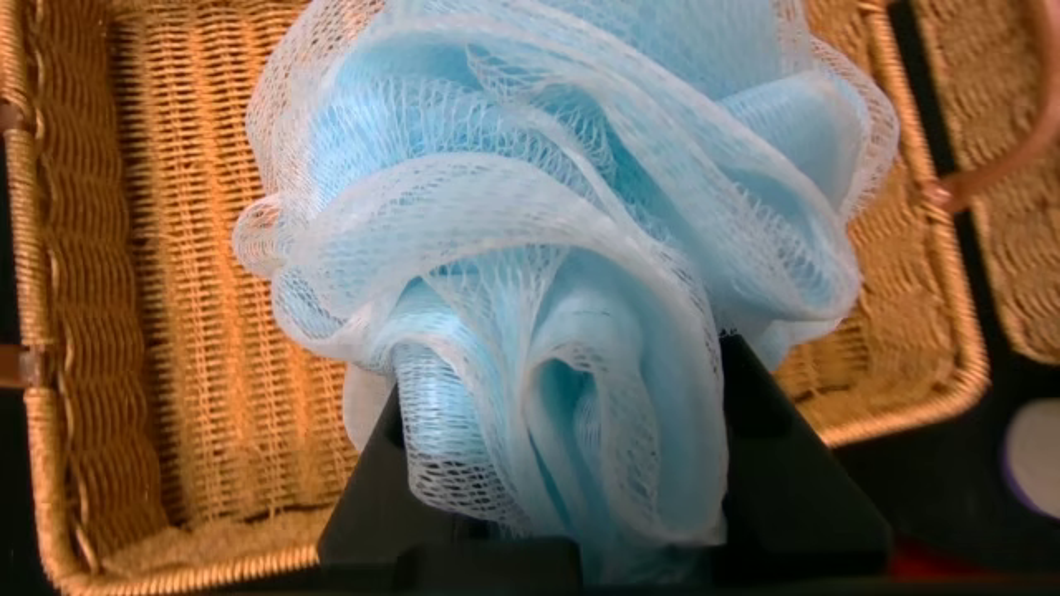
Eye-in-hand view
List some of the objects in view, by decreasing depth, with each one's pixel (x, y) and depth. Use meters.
brown wicker basket: [994, 65]; 0.302 m
brown wicker basket: [179, 441]; 0.268 m

